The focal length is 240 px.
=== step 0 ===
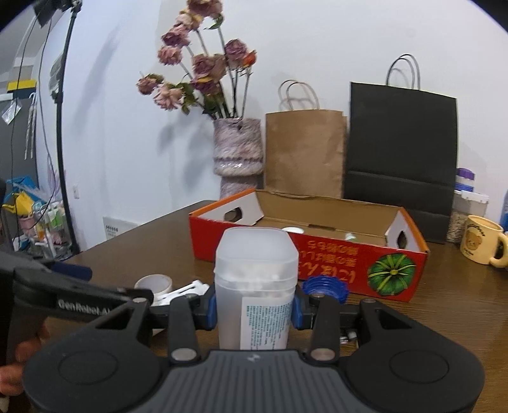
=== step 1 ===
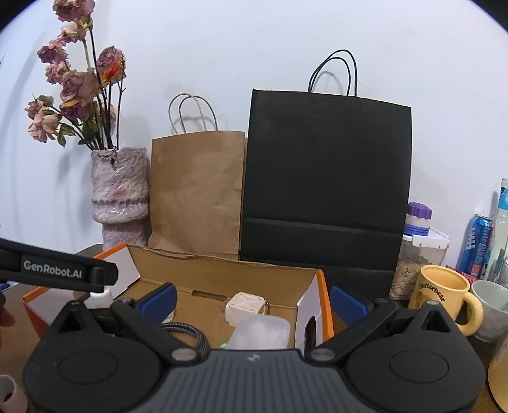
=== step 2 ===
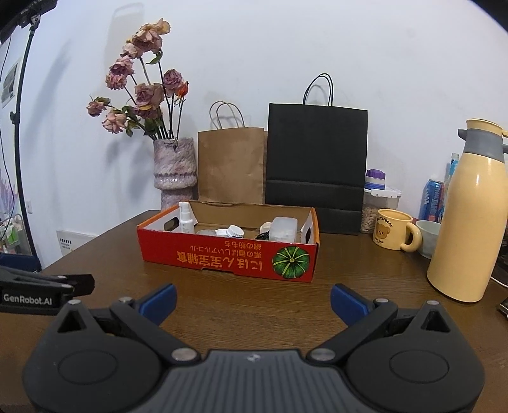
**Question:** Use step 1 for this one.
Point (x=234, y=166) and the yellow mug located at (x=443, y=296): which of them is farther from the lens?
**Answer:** point (x=234, y=166)

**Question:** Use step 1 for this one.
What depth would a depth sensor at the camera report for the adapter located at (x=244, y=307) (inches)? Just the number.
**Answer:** 11.5

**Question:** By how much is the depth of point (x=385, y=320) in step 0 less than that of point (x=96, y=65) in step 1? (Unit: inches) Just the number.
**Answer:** 7.0

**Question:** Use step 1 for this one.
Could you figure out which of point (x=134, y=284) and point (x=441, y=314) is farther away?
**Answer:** point (x=134, y=284)

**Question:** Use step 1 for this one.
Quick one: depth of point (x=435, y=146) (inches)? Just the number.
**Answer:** 14.4

